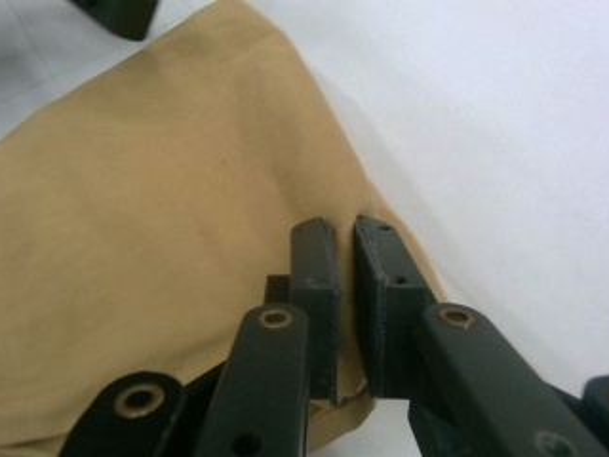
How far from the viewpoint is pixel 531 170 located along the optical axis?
0.189m

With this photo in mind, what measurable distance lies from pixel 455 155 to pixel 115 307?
16.2 centimetres

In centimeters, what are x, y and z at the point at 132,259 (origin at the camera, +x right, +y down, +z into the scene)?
(-6.8, 1.2, 16.4)

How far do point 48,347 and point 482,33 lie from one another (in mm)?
262

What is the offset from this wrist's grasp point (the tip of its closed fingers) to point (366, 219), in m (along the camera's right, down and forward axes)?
(0.011, -0.009, 0.014)

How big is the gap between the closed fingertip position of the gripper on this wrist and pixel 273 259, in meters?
0.049

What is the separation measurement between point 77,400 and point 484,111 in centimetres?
21.3

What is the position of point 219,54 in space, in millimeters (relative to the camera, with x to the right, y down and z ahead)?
(-39, -81, 192)

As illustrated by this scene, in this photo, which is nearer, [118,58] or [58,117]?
[58,117]

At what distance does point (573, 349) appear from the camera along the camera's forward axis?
151 mm

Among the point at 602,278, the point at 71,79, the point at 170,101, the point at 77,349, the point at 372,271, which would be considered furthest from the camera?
the point at 71,79

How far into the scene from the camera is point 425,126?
0.672 feet

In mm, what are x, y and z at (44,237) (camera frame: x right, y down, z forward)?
(-108, 4, 171)

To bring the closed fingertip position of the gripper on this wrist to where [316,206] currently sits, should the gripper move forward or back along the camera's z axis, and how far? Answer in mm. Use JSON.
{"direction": "forward", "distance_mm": 36}

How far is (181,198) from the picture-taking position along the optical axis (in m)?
0.175

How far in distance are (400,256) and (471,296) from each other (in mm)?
87

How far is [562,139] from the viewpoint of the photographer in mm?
197

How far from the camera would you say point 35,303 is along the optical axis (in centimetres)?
15.7

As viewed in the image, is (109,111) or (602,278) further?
(109,111)

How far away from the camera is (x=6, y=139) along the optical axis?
0.668ft

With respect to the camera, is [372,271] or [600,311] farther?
[600,311]

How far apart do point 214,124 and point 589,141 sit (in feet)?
0.577

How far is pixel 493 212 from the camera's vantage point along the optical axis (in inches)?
7.09

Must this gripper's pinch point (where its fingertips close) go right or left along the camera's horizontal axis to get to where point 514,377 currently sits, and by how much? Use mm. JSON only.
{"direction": "right", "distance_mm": 20}

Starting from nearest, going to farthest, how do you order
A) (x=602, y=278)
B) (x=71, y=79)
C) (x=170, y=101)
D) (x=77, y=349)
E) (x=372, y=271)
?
(x=372, y=271), (x=77, y=349), (x=602, y=278), (x=170, y=101), (x=71, y=79)

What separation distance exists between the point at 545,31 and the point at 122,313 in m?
0.262

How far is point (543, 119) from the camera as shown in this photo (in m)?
0.203
